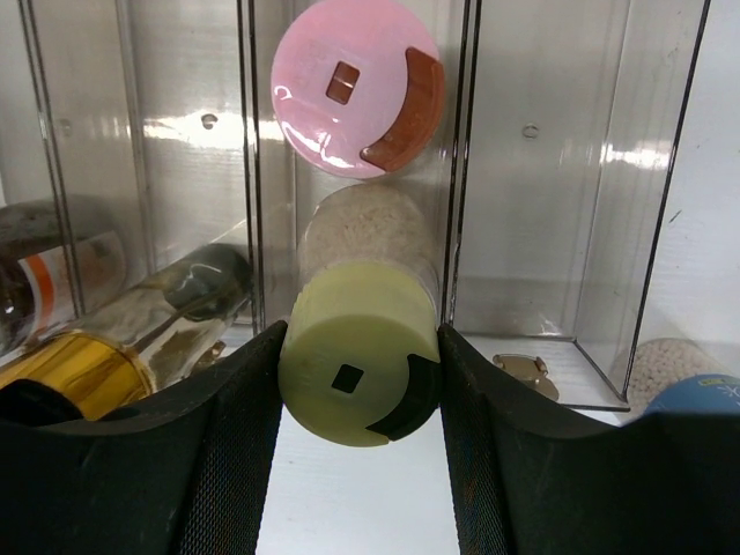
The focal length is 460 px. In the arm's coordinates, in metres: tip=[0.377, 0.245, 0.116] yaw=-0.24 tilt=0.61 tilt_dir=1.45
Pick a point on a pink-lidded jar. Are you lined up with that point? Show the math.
Pink-lidded jar: pixel (359, 72)
Where the gripper would land, going straight down: (362, 332)
Gap right in the image ≈ 0.002 m
Gap up in the image ≈ 0.078 m
Image right, in the arm's axes = (cos(yaw), sin(yaw)) = (cos(-0.24), sin(-0.24)) = (0.971, -0.238)
Image up, in the arm's axes = (-sin(yaw), cos(yaw)) = (0.238, 0.971)
Move = gap right × image right + gap up × image up = 0.002 × (0.971, -0.238) + 0.078 × (0.238, 0.971) = (0.021, 0.075) m
New position = tip + move = (0.377, 0.245) + (0.021, 0.075) = (0.398, 0.320) m
Distance to move = √(0.021² + 0.075²) = 0.078 m
Lined up (within 0.02 m)? 0.078 ≥ 0.02, so no
